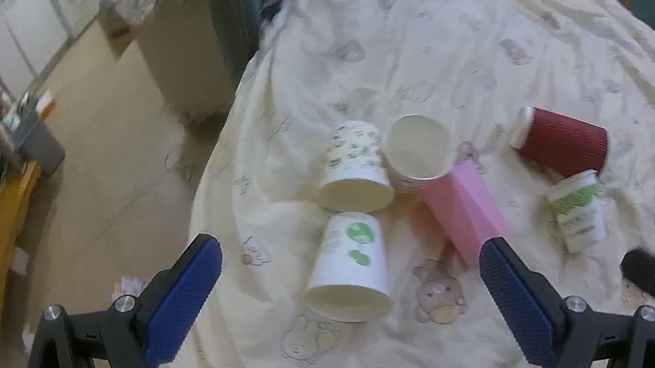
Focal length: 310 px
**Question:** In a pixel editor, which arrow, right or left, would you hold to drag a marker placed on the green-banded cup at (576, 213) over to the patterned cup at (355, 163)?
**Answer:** left

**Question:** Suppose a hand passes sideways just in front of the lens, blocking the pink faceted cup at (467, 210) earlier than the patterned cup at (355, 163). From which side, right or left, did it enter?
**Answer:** right

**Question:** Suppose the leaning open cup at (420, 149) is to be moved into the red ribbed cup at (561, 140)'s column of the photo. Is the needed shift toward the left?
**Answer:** no

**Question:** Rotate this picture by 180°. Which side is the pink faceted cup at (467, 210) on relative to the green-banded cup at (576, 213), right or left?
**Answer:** right

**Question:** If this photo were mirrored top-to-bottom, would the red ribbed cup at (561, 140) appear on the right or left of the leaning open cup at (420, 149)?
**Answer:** right

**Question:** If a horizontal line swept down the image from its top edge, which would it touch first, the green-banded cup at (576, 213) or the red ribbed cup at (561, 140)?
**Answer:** the red ribbed cup

